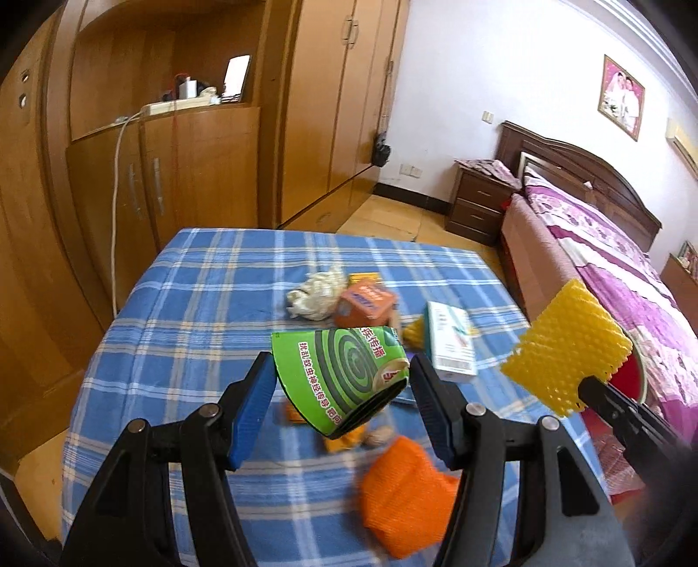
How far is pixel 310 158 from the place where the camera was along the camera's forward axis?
2.944 ft

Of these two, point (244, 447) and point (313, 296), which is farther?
point (313, 296)

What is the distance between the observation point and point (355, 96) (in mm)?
1036

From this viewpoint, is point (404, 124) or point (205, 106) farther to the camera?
point (404, 124)

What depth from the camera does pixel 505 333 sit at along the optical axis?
12.55 inches

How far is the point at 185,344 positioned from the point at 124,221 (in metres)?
0.546

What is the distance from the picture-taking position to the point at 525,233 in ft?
4.136

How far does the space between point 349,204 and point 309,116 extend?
87.7cm

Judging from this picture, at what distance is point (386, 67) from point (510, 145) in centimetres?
113.9

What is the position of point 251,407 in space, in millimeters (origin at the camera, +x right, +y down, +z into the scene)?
(-32, 41, 81)

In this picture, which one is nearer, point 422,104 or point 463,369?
point 463,369

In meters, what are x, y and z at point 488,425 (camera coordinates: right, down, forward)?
(0.043, 0.041, 0.064)

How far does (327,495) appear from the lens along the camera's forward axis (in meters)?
0.155

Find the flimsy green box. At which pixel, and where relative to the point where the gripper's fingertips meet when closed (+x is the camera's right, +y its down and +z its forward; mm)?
(338,375), offset (-3, 2, -22)

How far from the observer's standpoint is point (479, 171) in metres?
1.619

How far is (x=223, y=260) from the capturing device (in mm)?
352

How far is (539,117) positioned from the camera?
1375 mm

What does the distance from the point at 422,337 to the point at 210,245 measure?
32.9 cm
